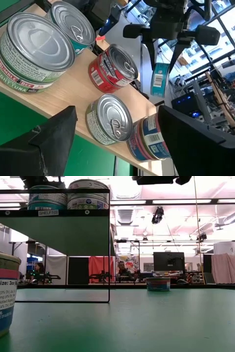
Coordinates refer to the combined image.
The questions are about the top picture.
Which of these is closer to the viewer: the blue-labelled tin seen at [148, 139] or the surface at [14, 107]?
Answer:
Closer: the blue-labelled tin seen at [148, 139]
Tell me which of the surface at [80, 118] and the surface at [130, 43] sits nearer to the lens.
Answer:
The surface at [80, 118], it seems.
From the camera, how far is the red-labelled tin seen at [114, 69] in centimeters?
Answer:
Looks like 29.1 centimetres.
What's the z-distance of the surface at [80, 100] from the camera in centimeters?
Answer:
27.7 centimetres.
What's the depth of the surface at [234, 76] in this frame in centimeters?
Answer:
I'd say 347.9 centimetres.
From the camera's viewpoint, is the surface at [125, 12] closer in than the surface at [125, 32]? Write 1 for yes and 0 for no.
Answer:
0
